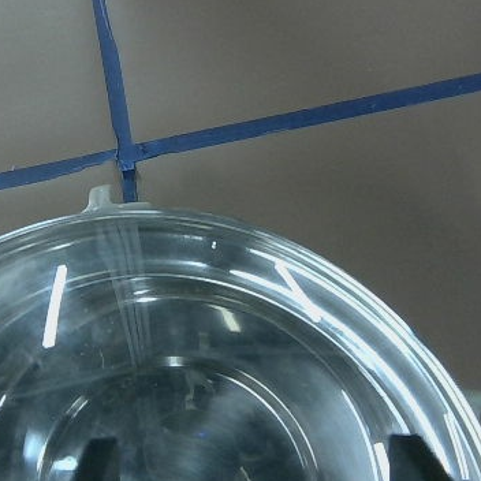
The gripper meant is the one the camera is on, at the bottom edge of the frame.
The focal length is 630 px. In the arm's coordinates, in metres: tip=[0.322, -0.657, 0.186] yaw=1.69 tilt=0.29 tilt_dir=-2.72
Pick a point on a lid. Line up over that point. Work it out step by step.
Lid: at (248, 373)
Going straight down, the gripper lands at: (257, 415)
Gap right in the image: about -0.004 m
Gap up in the image: about 0.019 m
Image right, in the arm's axes = (cos(yaw), sin(yaw)) = (cos(1.69), sin(1.69)) = (-0.119, 0.993)
Image up, in the arm's axes = (-sin(yaw), cos(yaw)) = (-0.993, -0.119)
Move = gap right * image right + gap up * image up = -0.004 * (-0.119, 0.993) + 0.019 * (-0.993, -0.119) = (-0.018, -0.006) m
Goal = tip + move = (0.322, -0.657) + (-0.018, -0.006) = (0.304, -0.663) m
Length of the move = sqrt((-0.018)^2 + (-0.006)^2) = 0.019 m
Already lined up (within 0.02 m)? 0.019 < 0.02, so yes
